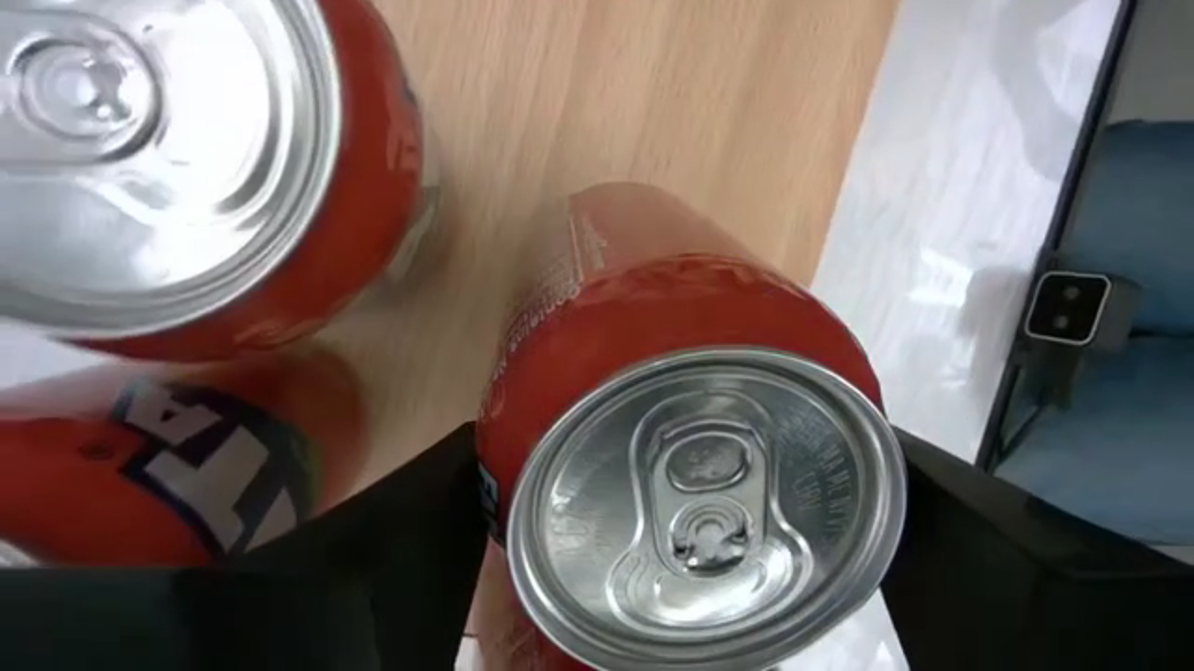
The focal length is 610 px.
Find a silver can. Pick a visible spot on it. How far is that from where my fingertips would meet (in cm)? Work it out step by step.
Where the fingertips would meet: at (658, 448), depth ≈ 11.0 cm
Silver can: at (706, 509), depth ≈ 8.2 cm
Ahead = object depth − fingertip depth = 8.2 − 11.0 = -2.8 cm
Right of the fingertips ≈ 0.4 cm
Down from the fingertips ≈ 0.4 cm
Straight-line distance = √(ahead² + right² + down²) = √((-2.8)² + 0.4² + 0.4²) = 2.9 cm
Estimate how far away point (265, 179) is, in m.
0.066
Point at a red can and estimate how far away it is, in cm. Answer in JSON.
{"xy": [172, 465], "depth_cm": 9.1}
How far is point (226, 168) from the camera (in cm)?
6.5
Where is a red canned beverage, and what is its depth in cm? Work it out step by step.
Location: (691, 448)
Edges: (480, 425), (892, 433)
Span in the image = √((892 − 480)² + (433 − 425)²) = 412 px
True span ≈ 5.8 cm
Depth = focal length × true span / span in the image = 610 × 5.8 / 412 = 8.6 cm
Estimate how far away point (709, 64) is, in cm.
19.7
